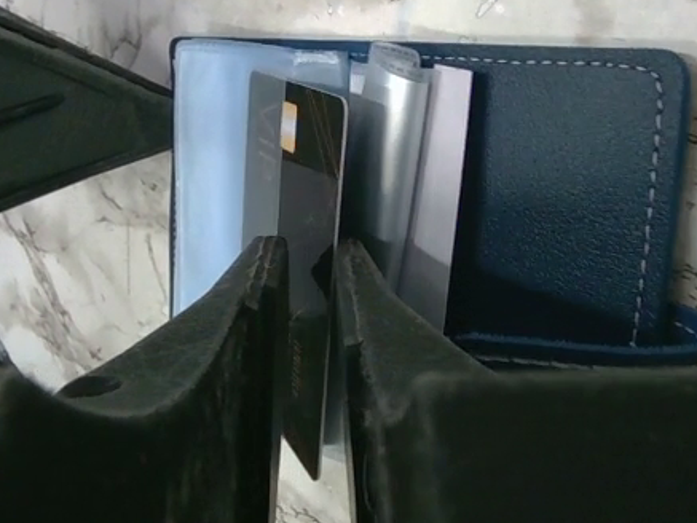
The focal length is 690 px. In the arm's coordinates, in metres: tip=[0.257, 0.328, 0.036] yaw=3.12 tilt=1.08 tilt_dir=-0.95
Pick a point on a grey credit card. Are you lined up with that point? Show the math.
Grey credit card: at (295, 120)
Going straight down, the gripper lands at: (327, 250)
Error right in the image ≈ -0.010 m
Error up in the image ≈ 0.028 m
Image right, in the arm's axes = (cos(yaw), sin(yaw)) = (cos(3.12), sin(3.12)) = (-1.000, 0.022)
Image up, in the arm's axes = (-sin(yaw), cos(yaw)) = (-0.022, -1.000)
Move = error right * image right + error up * image up = -0.010 * (-1.000, 0.022) + 0.028 * (-0.022, -1.000) = (0.009, -0.028) m
Goal = tip + move = (0.257, 0.328) + (0.009, -0.028) = (0.266, 0.300) m
Length of the move = sqrt(0.009^2 + (-0.028)^2) = 0.029 m
Lined up (within 0.02 m)? 0.029 >= 0.02, so no
